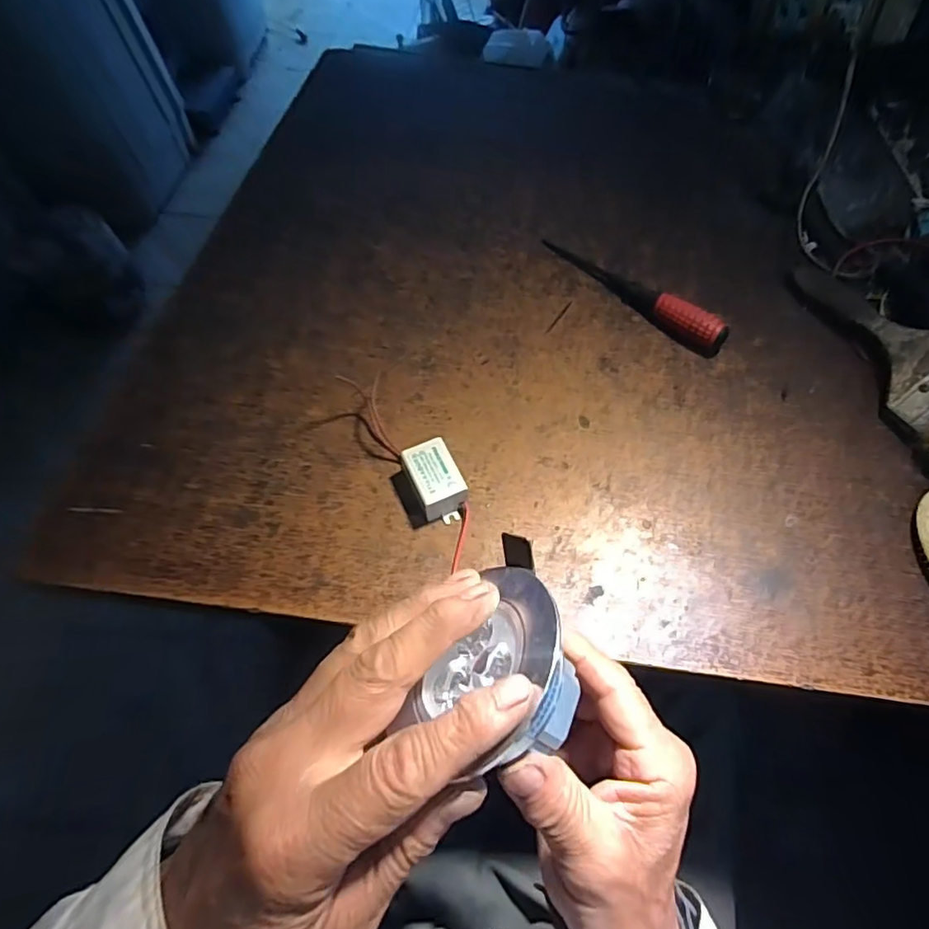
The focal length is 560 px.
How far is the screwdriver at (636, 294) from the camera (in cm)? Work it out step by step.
Opposite edges: (542, 243), (724, 345)
Actual size across the view ≈ 16.3 cm
Apparent size = √((724 − 542)² + (345 − 243)²) = 209 px
Depth = focal length × actual size ÷ apparent size = 560 × 16.3 ÷ 209 = 43.7 cm
